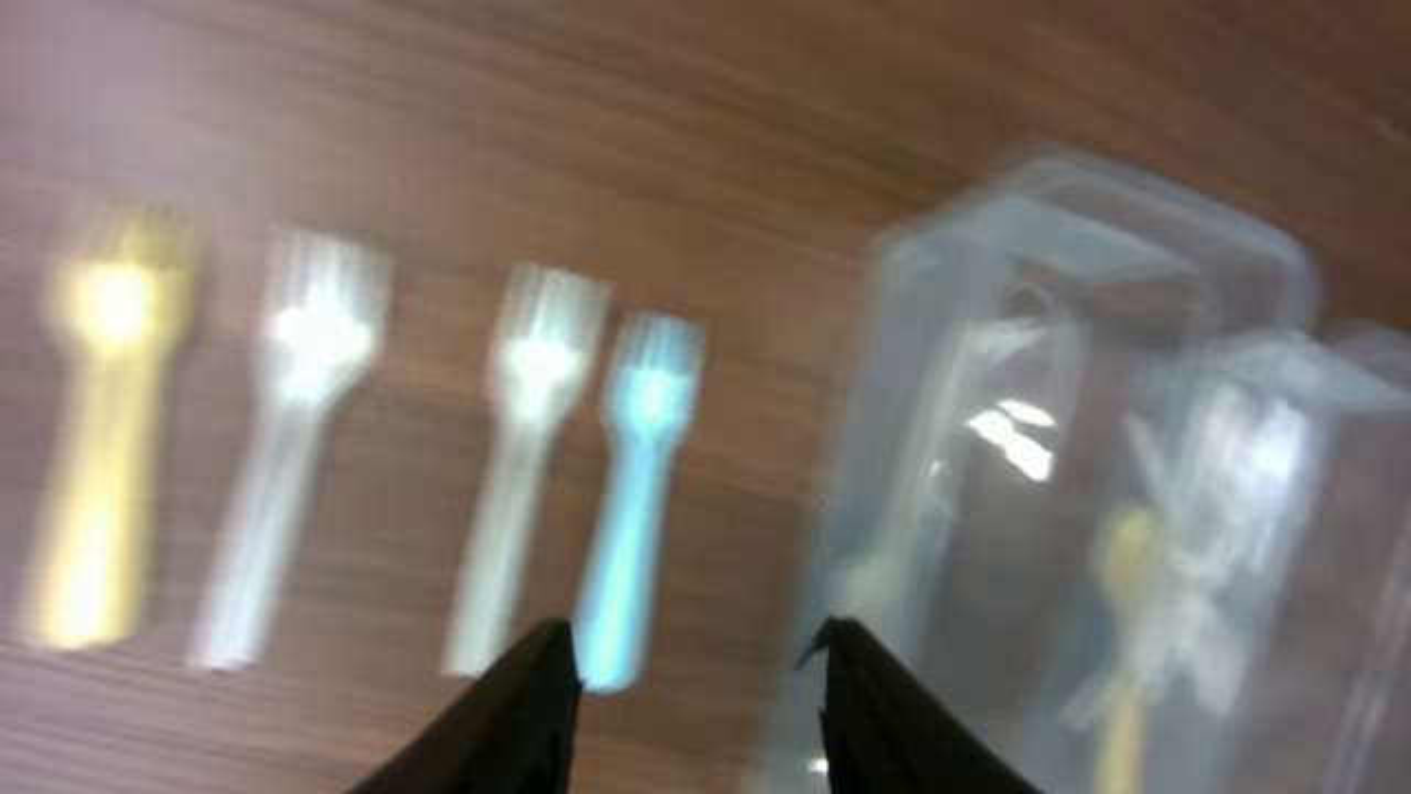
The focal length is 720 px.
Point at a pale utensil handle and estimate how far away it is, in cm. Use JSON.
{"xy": [501, 530], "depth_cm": 28.8}
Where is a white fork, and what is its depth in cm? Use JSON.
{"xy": [556, 305], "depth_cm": 28.5}
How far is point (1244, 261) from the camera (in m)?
0.371
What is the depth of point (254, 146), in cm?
25.5
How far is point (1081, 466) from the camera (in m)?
0.355
